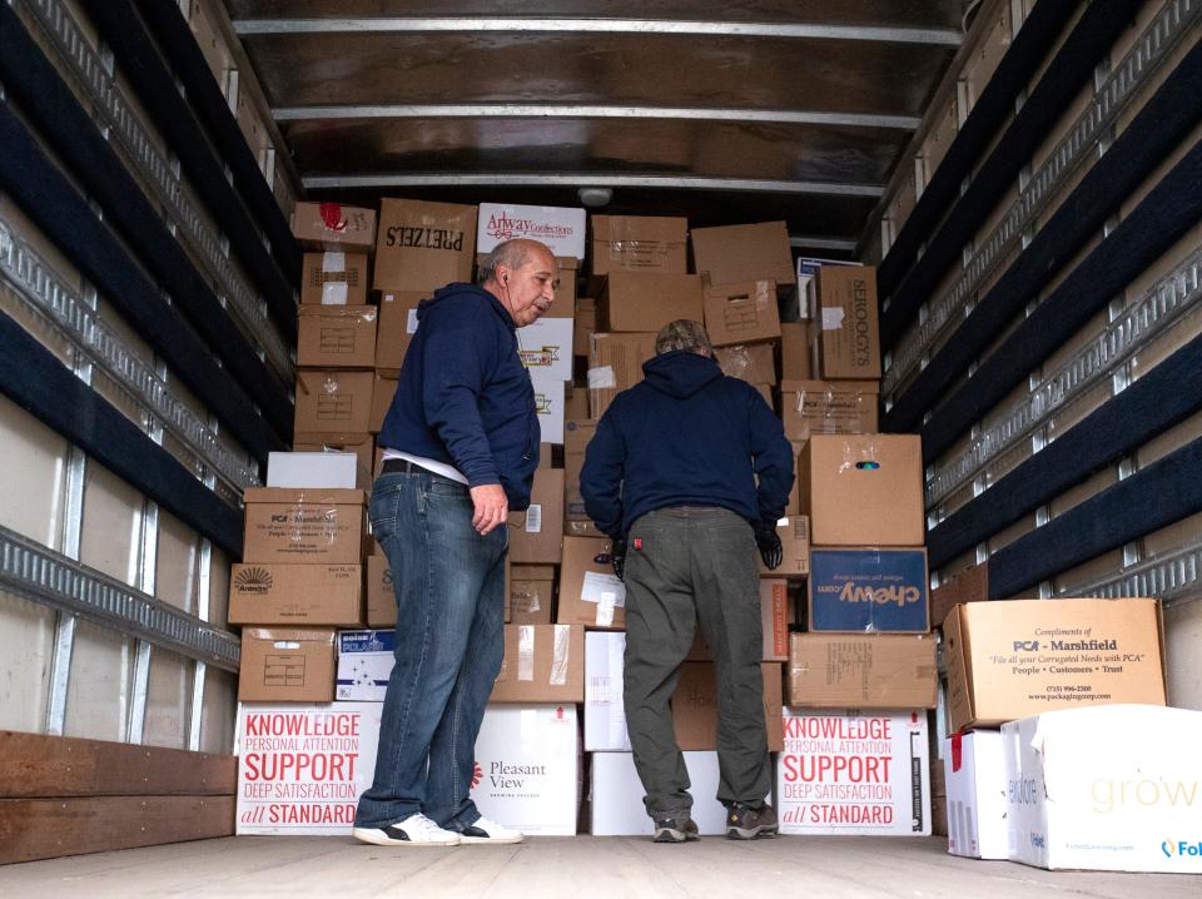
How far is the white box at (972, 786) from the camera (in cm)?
287.9
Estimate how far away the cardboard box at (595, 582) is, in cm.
448.8
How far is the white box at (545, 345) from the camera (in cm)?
505.5
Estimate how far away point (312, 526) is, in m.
4.379
